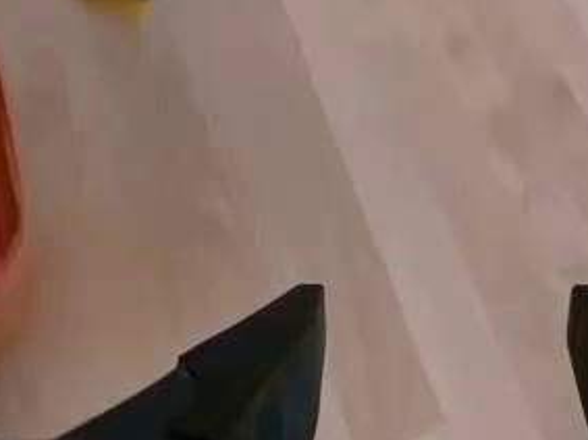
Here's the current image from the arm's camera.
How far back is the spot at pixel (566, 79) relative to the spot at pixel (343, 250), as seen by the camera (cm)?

10.2 centimetres.

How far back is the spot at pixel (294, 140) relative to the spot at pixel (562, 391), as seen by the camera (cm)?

5.4 centimetres.

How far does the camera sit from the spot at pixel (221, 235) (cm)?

35.4 centimetres.

